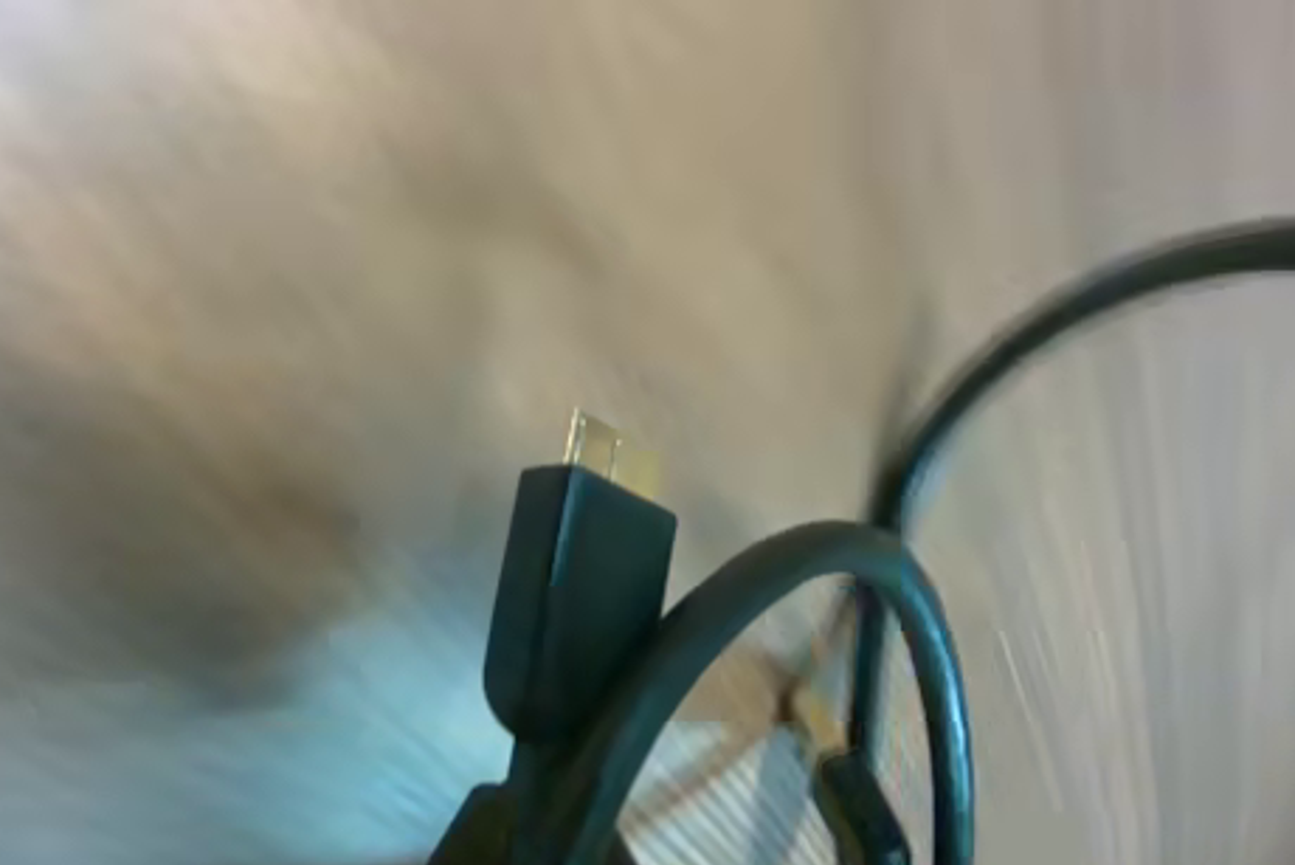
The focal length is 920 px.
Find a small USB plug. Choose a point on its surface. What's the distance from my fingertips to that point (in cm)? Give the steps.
Where the fingertips would meet: pixel (535, 833), depth ≈ 9.5 cm
Small USB plug: pixel (586, 553), depth ≈ 8.1 cm
Ahead = object depth - fingertip depth = 8.1 - 9.5 = -1.4 cm
Right of the fingertips ≈ 0.5 cm
Down from the fingertips ≈ -3.0 cm
Straight-line distance = √(ahead² + right² + down²) = √((-1.4)² + 0.5² + (-3.0)²) = 3.3 cm
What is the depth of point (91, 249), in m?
0.08
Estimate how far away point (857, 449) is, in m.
0.15
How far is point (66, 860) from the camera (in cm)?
9.8
